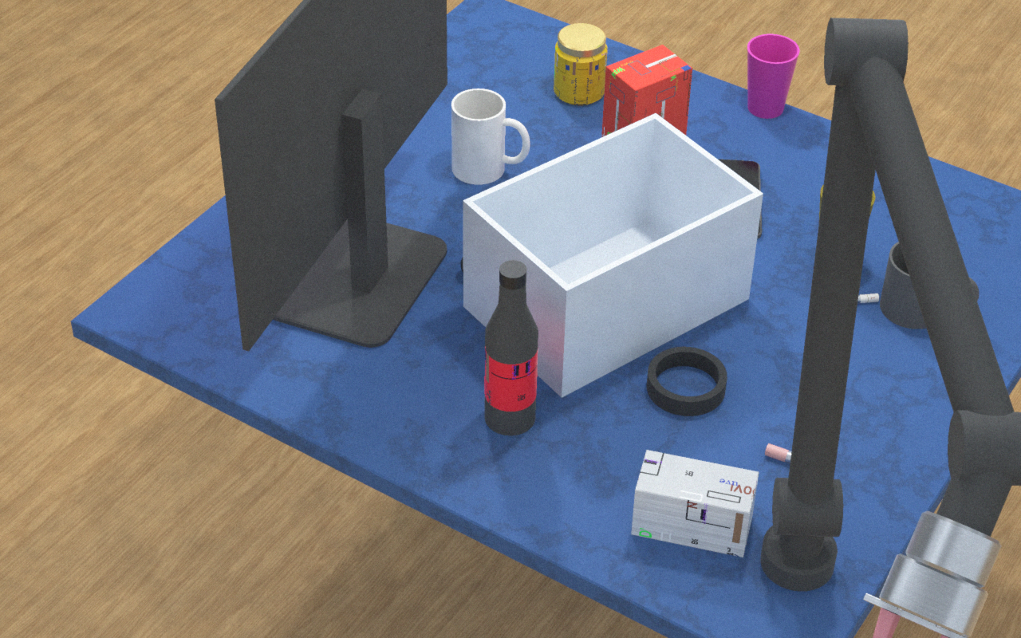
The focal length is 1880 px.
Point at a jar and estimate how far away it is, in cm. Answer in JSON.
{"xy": [580, 64], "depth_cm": 261.4}
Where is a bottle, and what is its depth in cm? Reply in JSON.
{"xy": [511, 356], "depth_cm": 210.2}
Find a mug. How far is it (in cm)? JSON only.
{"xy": [482, 136], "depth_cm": 247.9}
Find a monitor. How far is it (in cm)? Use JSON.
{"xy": [329, 167], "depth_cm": 218.8}
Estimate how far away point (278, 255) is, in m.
2.117
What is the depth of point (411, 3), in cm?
229.2
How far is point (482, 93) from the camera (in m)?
2.515
